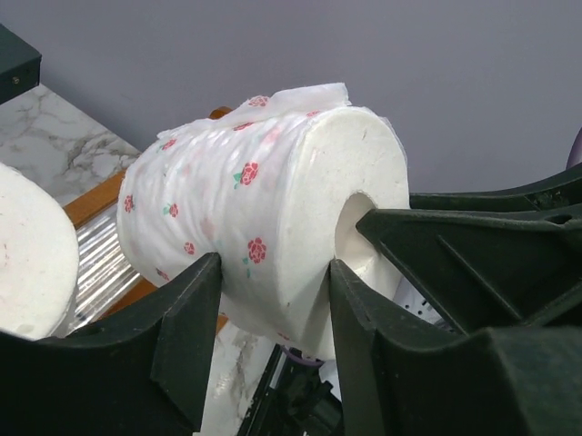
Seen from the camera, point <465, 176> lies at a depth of 53.4 cm.
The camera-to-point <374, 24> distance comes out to 43.9 cm.
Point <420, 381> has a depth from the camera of 4.9 cm.
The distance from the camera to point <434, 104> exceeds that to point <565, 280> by 33.3 cm.
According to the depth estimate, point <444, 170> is 53.8 cm from the camera.
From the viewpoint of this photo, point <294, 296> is 12.5 cm away.
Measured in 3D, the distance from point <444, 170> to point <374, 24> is 23.3 cm.
